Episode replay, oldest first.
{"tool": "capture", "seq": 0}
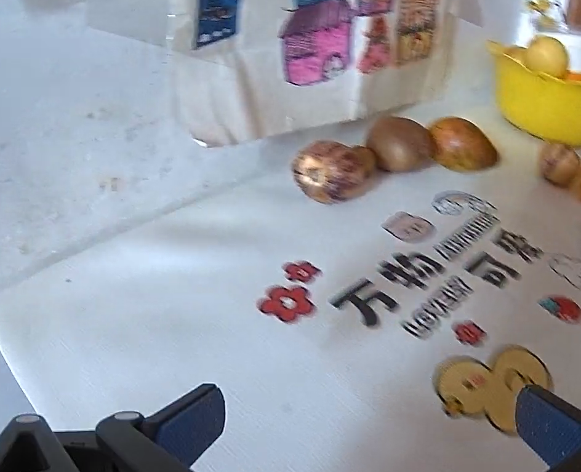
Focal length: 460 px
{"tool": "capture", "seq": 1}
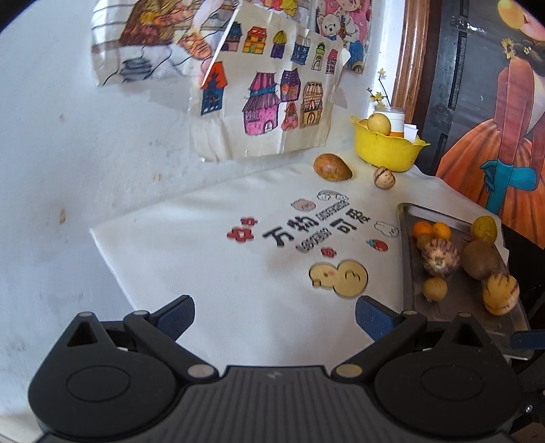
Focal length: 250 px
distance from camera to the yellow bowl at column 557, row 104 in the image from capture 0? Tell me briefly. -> Somewhere near 46.0 cm.
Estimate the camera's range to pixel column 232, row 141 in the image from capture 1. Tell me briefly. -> Pixel column 232, row 141 in the image from capture 1 sits about 37.2 cm away.
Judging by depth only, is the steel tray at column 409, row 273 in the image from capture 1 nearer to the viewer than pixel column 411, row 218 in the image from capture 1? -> yes
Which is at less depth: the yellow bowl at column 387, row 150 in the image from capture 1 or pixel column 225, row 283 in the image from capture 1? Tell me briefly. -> That would be pixel column 225, row 283 in the image from capture 1.
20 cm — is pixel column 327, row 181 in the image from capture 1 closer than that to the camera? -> no
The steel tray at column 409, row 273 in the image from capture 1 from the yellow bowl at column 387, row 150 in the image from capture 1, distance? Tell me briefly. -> Estimated: 37.4 cm.
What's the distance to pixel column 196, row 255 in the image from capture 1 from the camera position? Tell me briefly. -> Looks like 26.2 cm.
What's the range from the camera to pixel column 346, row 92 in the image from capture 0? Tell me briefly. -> I'd say 40.0 cm.
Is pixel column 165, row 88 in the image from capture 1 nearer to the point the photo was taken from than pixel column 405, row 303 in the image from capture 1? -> no
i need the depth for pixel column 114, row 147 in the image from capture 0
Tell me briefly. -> Roughly 28.7 cm.
